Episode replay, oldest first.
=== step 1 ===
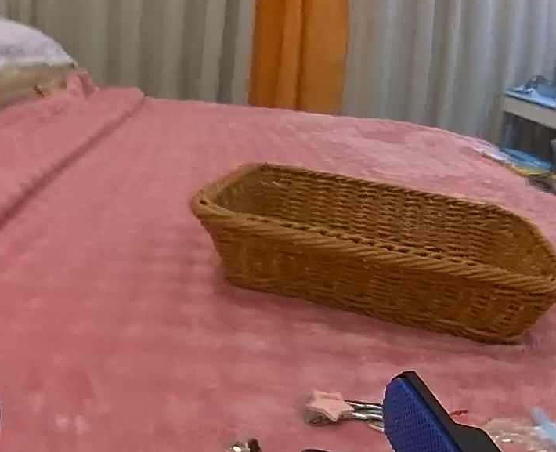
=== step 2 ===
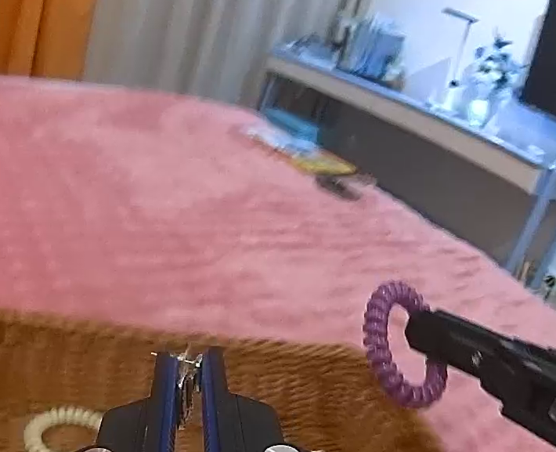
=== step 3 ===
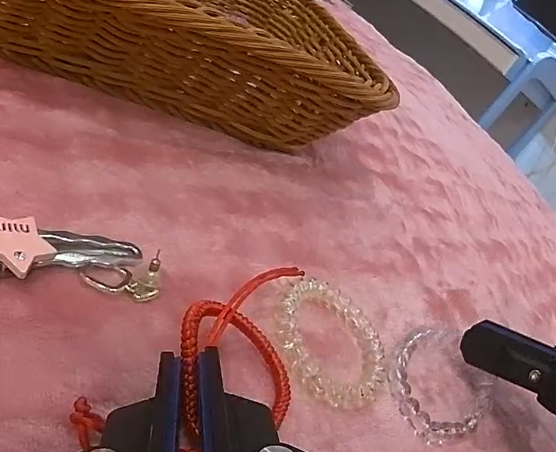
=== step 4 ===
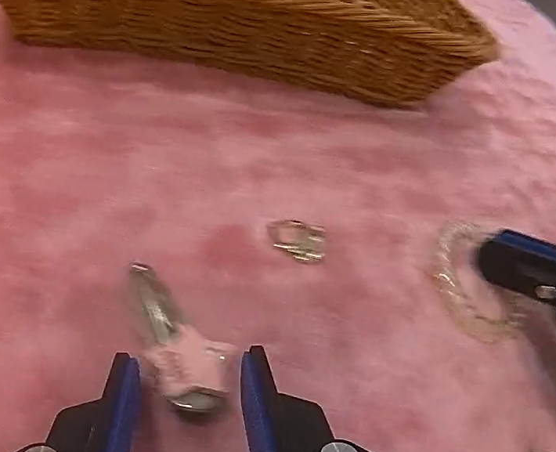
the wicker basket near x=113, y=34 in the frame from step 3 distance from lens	18.6 centimeters
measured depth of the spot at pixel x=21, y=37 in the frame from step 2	150.8 centimeters
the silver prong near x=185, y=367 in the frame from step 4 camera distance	12.7 centimeters
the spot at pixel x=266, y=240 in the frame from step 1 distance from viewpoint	32.5 centimeters
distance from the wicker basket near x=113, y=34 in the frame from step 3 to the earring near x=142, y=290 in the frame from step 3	11.4 centimeters
